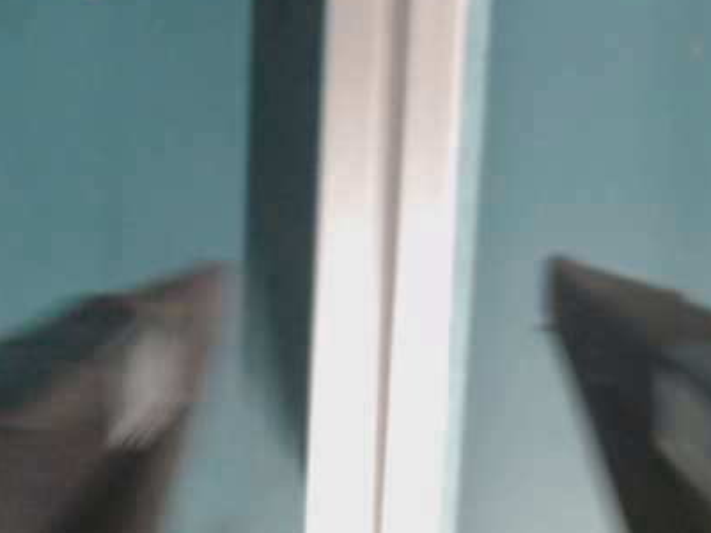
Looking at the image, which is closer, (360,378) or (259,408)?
(360,378)

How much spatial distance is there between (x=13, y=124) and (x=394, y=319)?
0.399ft

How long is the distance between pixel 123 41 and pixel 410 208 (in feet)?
0.329

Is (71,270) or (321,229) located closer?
(321,229)

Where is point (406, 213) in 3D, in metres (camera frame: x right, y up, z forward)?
(0.012, 0.012, 0.255)

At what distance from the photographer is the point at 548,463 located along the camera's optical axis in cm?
31.9

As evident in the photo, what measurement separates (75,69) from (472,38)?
10.7 cm

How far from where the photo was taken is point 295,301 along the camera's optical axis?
12.31 inches

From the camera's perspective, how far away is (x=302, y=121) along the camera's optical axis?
1.000 feet

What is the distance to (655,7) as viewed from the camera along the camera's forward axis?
0.299 meters

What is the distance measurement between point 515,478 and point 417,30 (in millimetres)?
138

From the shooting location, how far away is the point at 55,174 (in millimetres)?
308

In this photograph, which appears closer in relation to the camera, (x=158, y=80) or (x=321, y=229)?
(x=321, y=229)

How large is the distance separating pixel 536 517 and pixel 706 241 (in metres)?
0.092

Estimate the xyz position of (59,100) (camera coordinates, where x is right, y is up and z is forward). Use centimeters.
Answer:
(-8.0, 4.5, 30.5)

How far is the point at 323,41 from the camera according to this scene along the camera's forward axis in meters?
0.301

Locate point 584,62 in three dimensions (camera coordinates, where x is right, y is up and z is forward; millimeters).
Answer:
(62, 55, 302)

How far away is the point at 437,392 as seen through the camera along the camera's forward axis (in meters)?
0.267

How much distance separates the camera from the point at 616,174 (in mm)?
306

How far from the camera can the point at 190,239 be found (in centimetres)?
31.1

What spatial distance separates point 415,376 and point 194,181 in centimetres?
8.7
